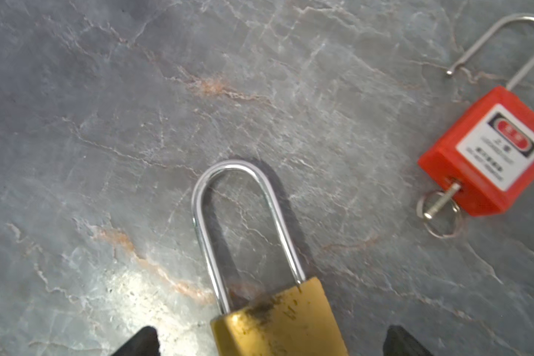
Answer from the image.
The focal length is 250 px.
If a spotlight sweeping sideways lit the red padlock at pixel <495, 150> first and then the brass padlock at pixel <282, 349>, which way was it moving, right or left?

Left.

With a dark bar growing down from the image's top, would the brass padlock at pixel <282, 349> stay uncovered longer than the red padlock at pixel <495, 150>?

Yes.

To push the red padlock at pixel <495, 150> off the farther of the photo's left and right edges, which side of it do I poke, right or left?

Right.

